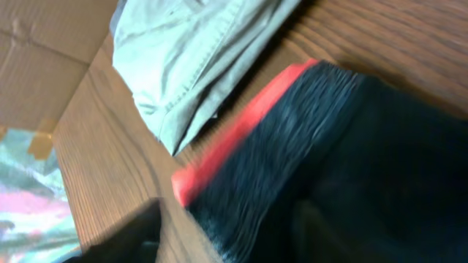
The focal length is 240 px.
How far does the hand have to reach forward to get level with the black fabric at (345, 172) in millimeters?
60
Estimate how far the black fabric at (345, 172) sits to the left or right of the gripper tips. [millimeters]
right: 75
